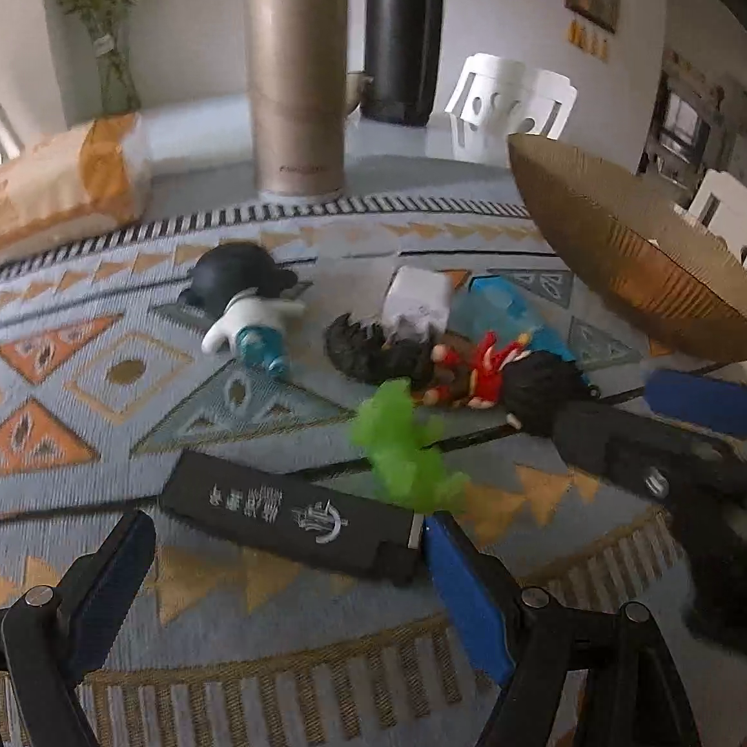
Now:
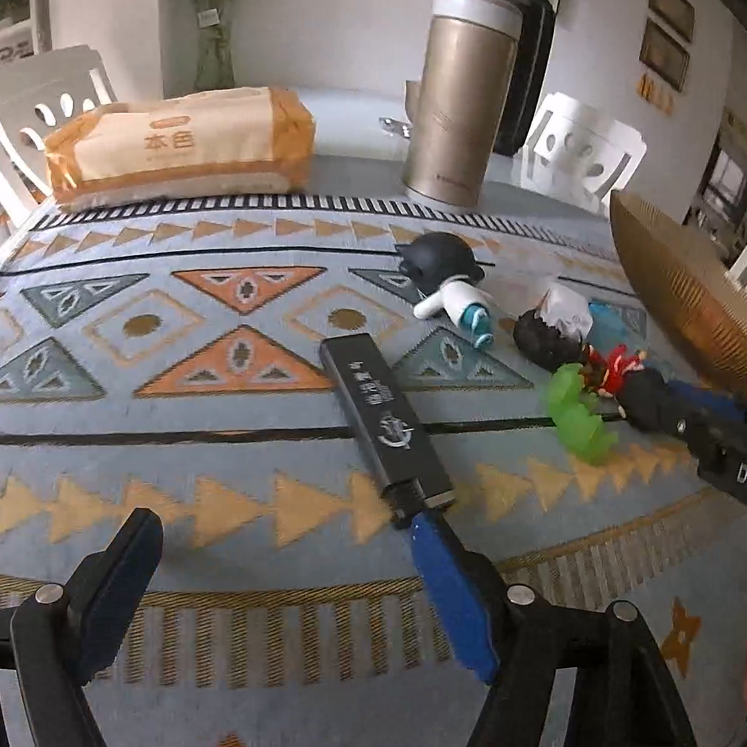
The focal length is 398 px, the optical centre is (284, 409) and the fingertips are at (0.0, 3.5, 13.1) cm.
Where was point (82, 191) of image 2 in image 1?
out of view
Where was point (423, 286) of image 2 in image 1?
[212, 312]
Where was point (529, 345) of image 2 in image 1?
[342, 362]
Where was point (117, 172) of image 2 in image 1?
out of view
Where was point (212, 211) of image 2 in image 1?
[47, 267]
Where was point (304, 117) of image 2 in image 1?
[109, 149]
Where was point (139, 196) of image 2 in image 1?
out of view
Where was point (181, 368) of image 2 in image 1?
out of view
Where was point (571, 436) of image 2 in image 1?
[389, 483]
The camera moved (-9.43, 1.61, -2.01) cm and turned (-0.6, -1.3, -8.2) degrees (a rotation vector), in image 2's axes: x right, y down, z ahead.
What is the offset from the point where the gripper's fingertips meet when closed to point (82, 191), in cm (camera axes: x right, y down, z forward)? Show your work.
Same point in image 1: out of view, so can't triangulate
Depth by eye ≈ 23.4 cm
Right of the camera ≈ -14.9 cm
Down from the camera ≈ -16.1 cm
Offset = (right, down, depth) - fingertips = (-14.9, -16.1, 23.4) - (0.0, 3.5, 13.1) = (-14.9, -19.6, 10.3) cm
Would closing now pinch that exact spot? no
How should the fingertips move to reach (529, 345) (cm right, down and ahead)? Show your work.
Same point in image 1: (342, 362)
Lens distortion: too large to triangulate
Depth by eye ≈ 17.0 cm
Right of the camera ≈ 12.2 cm
Down from the camera ≈ -3.2 cm
Offset = (right, down, depth) - fingertips = (12.2, -3.2, 17.0) - (0.0, 3.5, 13.1) = (12.2, -6.7, 3.9) cm
Would closing now pinch that exact spot? no
